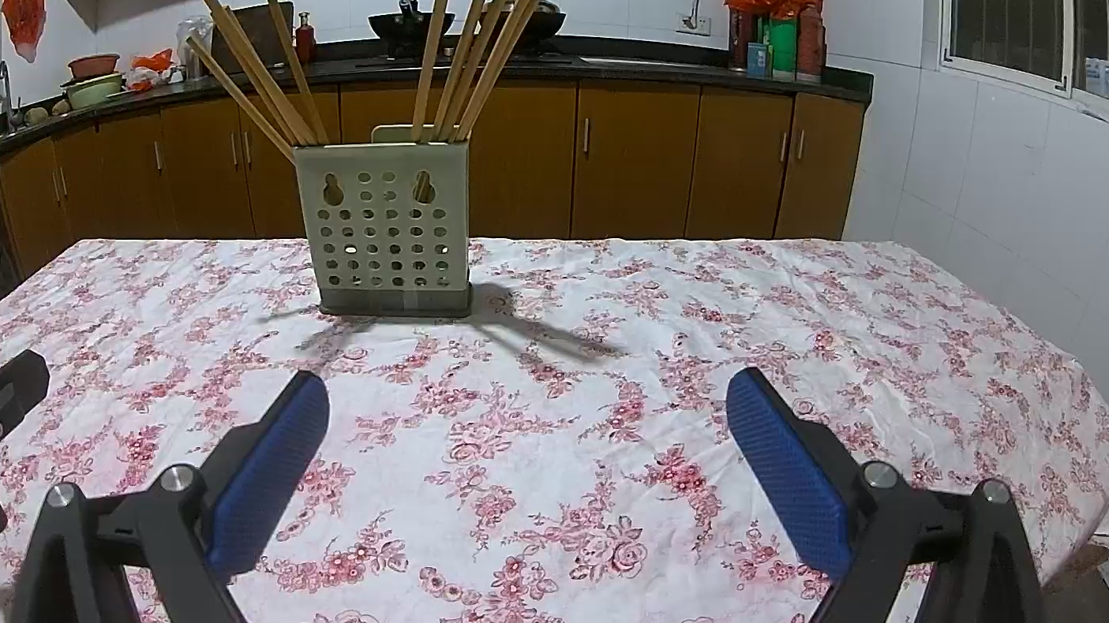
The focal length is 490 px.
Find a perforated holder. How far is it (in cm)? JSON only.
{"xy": [384, 206], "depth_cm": 34.3}
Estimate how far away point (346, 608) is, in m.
0.155
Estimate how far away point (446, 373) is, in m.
0.315
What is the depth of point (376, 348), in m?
0.337
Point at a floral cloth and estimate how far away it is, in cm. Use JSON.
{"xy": [530, 540], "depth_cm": 19.9}
